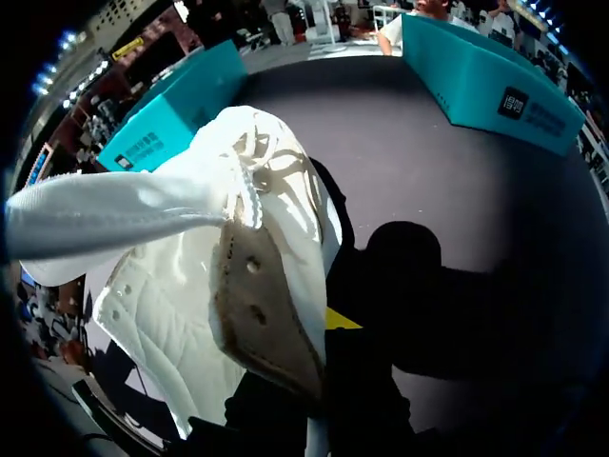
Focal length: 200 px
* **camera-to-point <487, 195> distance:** 17.2 centimetres
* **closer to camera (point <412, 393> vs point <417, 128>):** point <412, 393>
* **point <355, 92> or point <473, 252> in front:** point <473, 252>
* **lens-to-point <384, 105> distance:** 25.4 centimetres
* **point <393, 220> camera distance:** 18.6 centimetres
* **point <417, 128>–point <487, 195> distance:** 13.1 centimetres
